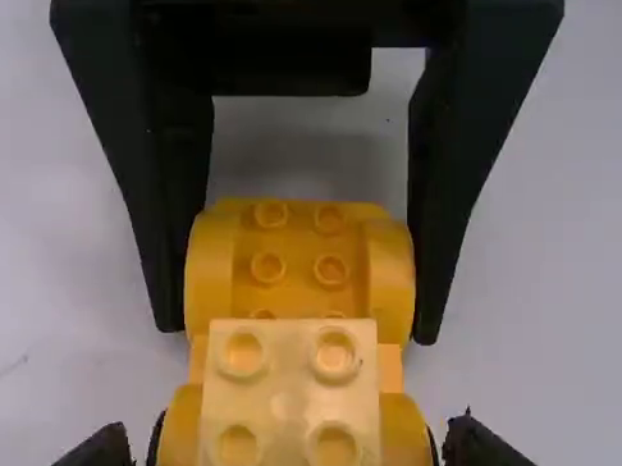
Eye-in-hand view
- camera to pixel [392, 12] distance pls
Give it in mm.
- approximately 116 mm
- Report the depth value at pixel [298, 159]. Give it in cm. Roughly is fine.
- approximately 18 cm
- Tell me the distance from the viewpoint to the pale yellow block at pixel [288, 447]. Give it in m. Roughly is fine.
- approximately 0.09 m
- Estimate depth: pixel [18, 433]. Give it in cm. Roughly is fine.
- approximately 12 cm
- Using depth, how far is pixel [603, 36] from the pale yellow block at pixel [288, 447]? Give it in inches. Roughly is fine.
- approximately 9 in
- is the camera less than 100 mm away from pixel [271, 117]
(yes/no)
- no
